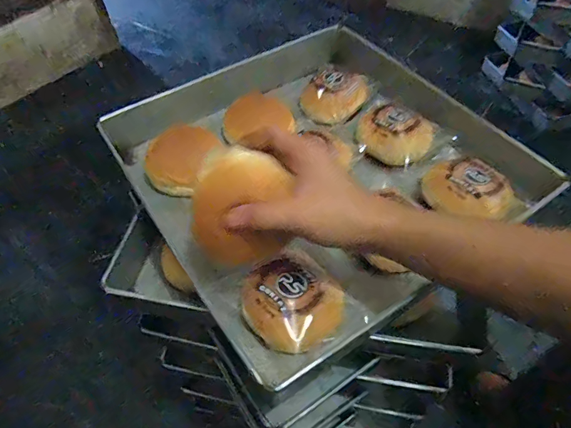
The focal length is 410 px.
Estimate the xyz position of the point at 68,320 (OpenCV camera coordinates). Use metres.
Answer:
(-0.424, 0.207, 0.802)

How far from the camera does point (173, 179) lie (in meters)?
0.504

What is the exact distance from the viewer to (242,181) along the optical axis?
361 mm

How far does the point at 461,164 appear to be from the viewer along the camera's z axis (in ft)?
1.633

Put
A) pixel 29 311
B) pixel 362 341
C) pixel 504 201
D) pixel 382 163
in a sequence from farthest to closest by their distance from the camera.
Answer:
pixel 29 311 → pixel 382 163 → pixel 504 201 → pixel 362 341

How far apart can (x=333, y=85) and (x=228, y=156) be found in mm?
291

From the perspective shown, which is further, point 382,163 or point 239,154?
point 382,163

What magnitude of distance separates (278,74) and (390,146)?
286 millimetres

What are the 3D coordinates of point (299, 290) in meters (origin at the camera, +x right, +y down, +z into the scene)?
(0.013, 0.071, 0.385)

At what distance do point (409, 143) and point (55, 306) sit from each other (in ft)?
2.321

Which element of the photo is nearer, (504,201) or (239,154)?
(239,154)

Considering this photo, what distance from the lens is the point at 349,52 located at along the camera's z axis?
2.199ft

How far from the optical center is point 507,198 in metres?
0.479

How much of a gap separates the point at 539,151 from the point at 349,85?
25.7cm

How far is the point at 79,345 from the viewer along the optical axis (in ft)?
2.612

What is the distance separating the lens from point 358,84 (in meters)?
0.600

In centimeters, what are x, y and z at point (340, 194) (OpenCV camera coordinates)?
(4.6, -1.6, 34.1)

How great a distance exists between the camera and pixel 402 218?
1.073ft

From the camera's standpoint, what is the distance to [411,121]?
537mm

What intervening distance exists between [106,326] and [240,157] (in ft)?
2.051

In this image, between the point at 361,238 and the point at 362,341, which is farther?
the point at 362,341

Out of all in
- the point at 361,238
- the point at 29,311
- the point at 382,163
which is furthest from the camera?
the point at 29,311

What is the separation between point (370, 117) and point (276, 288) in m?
0.288
